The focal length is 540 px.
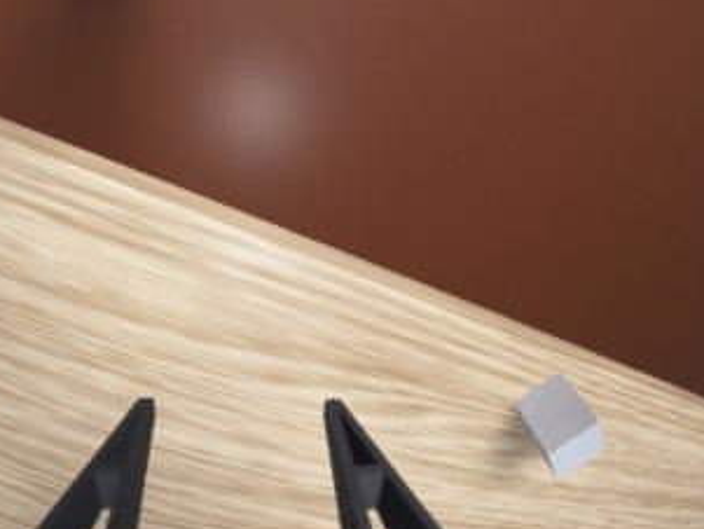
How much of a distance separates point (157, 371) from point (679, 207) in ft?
3.921

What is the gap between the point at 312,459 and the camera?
31.0 centimetres

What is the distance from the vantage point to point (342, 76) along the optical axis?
0.816 meters

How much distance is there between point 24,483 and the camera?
282 mm

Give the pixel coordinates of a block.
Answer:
(560, 424)

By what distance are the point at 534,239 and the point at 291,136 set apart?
515 mm

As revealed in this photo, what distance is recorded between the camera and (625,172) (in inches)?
39.75

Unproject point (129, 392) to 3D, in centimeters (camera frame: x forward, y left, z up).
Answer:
(26.5, 11.6, -7.0)

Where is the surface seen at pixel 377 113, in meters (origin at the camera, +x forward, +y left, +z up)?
(0.854, -0.046, 0.242)

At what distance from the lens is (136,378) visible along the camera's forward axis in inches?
10.32

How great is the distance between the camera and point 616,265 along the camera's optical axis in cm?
110.4

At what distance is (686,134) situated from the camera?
3.313ft

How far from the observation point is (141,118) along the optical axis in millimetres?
774

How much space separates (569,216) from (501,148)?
22.0 cm
